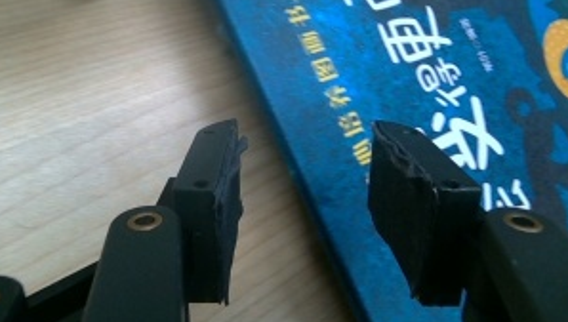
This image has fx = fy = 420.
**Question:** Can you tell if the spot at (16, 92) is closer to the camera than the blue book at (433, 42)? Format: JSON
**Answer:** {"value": true}

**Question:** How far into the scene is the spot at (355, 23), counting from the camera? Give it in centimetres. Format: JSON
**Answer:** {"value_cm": 13.9}

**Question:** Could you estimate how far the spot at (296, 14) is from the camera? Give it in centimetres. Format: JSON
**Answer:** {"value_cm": 12.6}

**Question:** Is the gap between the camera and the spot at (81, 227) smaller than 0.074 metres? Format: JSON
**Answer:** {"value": false}

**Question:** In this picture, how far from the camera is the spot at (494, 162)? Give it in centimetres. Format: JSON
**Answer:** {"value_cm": 15.3}

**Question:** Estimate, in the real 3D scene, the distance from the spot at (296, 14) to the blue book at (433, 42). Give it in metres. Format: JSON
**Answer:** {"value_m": 0.060}

